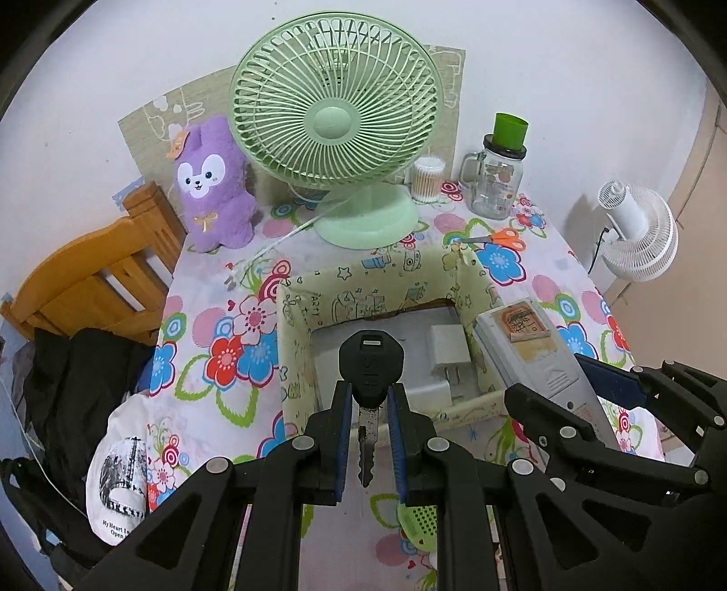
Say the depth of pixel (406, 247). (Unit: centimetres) Depth: 40.5 cm.
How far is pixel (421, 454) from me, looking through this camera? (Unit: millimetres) Roughly 78 mm from the viewpoint.
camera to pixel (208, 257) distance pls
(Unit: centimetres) Pixel (208, 257) sits about 42.3 cm away.
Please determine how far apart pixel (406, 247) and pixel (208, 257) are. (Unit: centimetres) Roughly 33.5 cm.
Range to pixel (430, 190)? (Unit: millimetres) It's about 448 mm away.
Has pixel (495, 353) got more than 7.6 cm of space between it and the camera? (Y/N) Y
